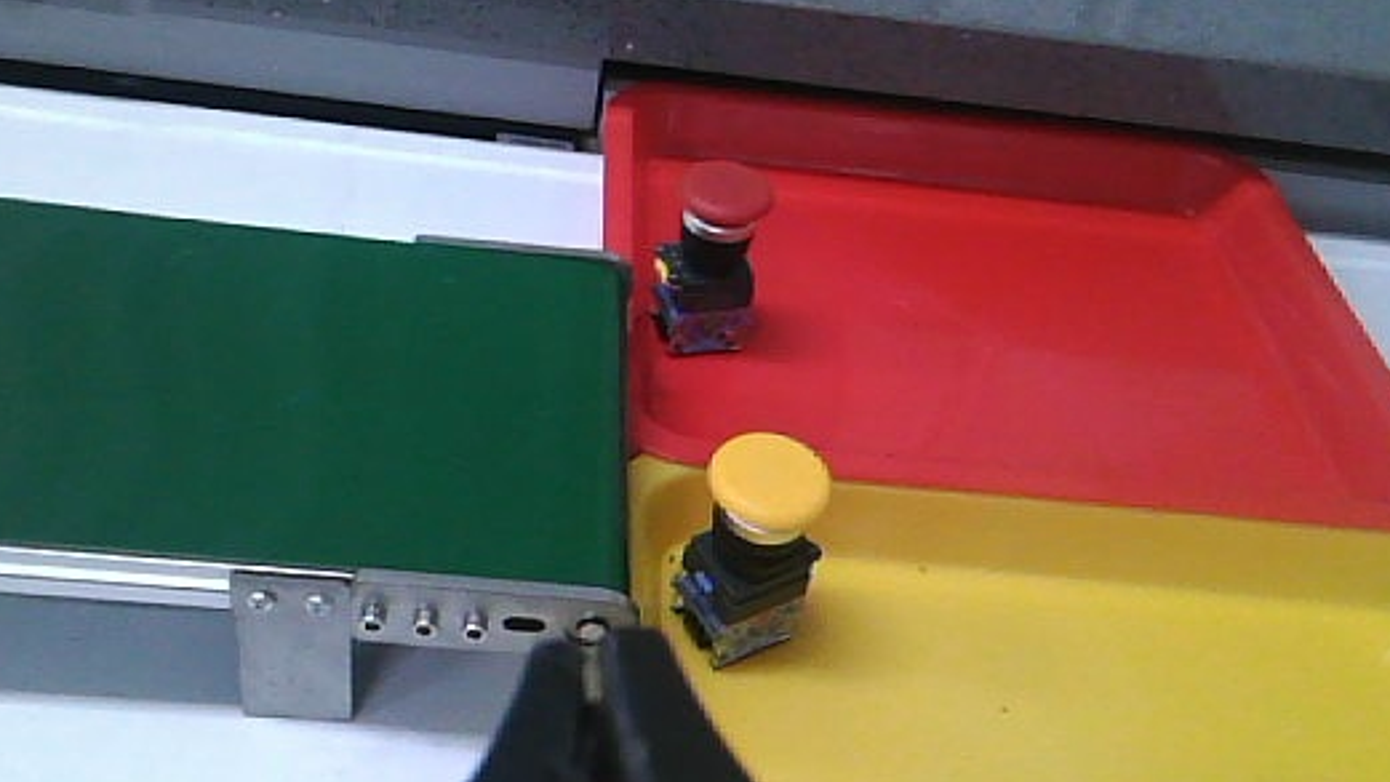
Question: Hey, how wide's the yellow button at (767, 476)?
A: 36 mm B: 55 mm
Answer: A: 36 mm

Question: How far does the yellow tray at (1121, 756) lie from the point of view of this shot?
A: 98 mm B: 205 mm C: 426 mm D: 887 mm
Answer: C: 426 mm

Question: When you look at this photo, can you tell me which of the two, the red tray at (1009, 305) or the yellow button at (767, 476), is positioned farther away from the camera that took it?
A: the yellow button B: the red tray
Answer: B: the red tray

